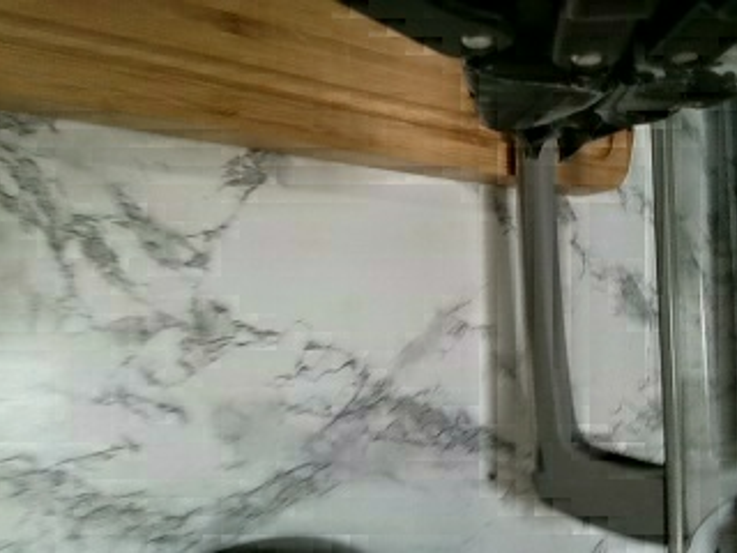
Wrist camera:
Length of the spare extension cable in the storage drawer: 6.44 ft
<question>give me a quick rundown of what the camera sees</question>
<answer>A pale countertop fills most of the view, with a brown wooden board lying across the top. Dark hardware hangs in from the upper right, and a grey curved frame-like part runs down the right side. A bit of something dark and rounded shows at the bottom edge.</answer>
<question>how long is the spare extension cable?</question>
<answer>6.44 ft</answer>
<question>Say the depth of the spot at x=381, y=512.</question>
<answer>287mm</answer>
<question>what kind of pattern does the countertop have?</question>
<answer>grey marble-style veining on white</answer>
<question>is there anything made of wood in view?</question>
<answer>Yes, there's a brown wooden board along the top.</answer>
